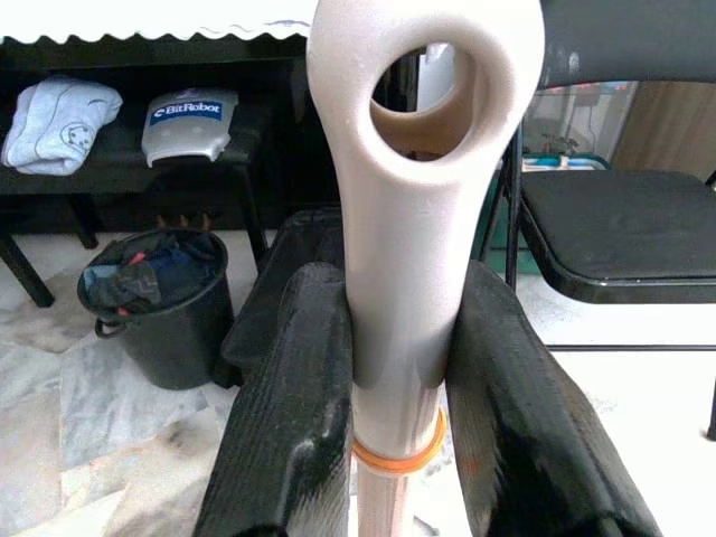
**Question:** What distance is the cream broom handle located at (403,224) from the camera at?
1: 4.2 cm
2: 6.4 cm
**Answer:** 2

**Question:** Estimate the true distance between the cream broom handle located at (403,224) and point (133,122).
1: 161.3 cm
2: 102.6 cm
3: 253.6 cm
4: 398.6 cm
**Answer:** 2

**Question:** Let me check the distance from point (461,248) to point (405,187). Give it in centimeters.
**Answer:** 1.5 cm.

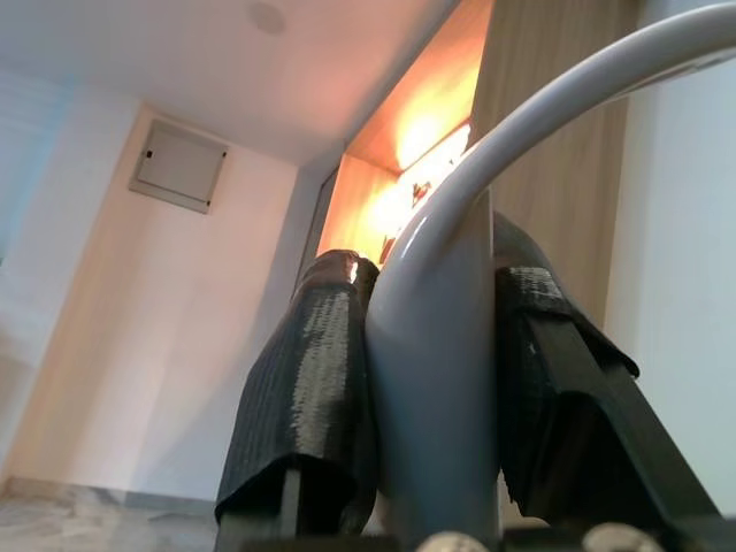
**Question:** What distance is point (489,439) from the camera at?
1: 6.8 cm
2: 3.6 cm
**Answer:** 1

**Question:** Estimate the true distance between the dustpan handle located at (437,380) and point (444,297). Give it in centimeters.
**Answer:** 1.2 cm.

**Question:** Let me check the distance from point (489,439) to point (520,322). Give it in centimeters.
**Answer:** 1.8 cm.

